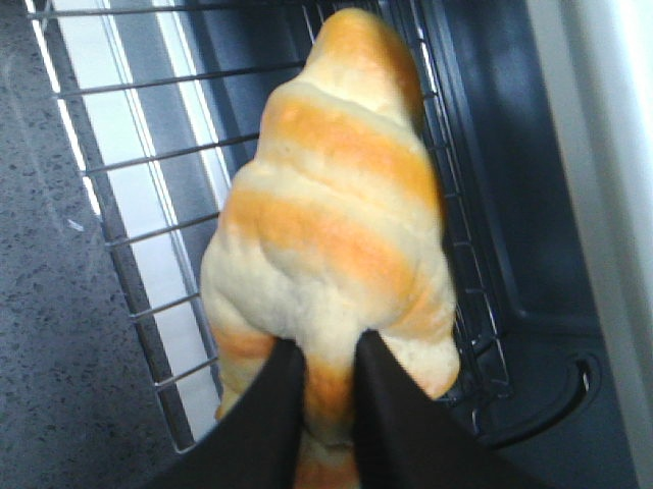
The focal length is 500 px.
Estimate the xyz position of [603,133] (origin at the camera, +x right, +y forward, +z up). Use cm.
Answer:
(4.8, 8.8, 1.8)

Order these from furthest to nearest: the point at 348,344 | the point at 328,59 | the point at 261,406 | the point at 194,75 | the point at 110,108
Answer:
1. the point at 194,75
2. the point at 110,108
3. the point at 328,59
4. the point at 348,344
5. the point at 261,406

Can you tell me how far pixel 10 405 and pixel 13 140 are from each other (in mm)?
105

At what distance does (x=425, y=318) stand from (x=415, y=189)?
1.20 inches

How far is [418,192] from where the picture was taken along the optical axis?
121 mm

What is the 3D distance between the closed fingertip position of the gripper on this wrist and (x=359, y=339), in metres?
0.01

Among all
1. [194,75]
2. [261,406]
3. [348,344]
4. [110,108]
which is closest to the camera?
[261,406]

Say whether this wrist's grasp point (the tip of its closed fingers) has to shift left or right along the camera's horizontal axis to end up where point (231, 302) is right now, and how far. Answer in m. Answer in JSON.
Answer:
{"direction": "left", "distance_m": 0.023}

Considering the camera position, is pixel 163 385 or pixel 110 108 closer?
pixel 110 108

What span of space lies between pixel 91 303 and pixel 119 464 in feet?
0.23

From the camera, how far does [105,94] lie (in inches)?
7.57

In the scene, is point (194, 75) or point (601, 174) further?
point (194, 75)

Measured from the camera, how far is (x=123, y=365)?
0.728 feet

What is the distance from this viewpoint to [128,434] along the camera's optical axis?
220 millimetres

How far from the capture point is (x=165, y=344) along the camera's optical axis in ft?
0.65

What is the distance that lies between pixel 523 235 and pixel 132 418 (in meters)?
0.23

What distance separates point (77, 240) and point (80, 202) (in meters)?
0.02

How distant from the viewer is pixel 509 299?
319mm

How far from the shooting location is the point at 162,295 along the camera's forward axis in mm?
198

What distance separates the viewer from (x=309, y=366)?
0.335 ft

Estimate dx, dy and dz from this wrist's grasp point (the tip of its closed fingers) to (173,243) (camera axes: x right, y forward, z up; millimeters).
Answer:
(-64, 86, 28)

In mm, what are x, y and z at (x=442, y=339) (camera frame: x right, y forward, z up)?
(26, 118, -25)

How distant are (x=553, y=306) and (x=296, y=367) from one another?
249mm

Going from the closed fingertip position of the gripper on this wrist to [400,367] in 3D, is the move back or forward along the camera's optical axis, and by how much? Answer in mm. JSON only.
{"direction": "back", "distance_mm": 23}

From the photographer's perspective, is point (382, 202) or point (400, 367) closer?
point (400, 367)

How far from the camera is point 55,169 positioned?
0.21m

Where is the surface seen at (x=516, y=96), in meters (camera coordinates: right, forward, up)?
(0.105, 0.282, 0.077)
